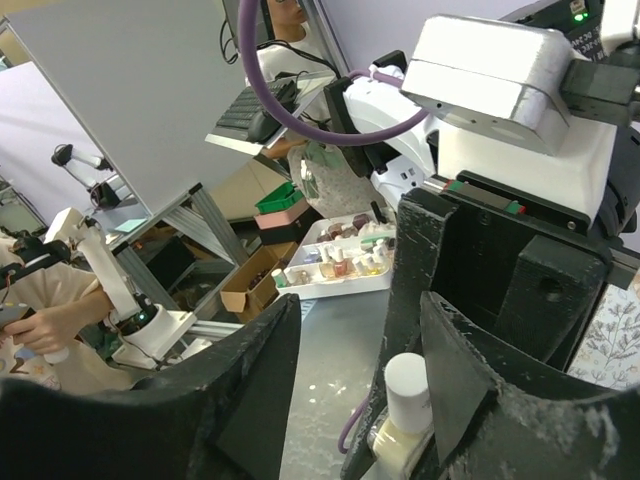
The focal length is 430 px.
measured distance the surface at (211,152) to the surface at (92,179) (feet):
3.0
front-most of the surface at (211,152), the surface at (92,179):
surface at (211,152)
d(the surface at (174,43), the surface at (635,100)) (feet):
8.2
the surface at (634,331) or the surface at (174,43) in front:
surface at (634,331)
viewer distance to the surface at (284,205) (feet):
8.3
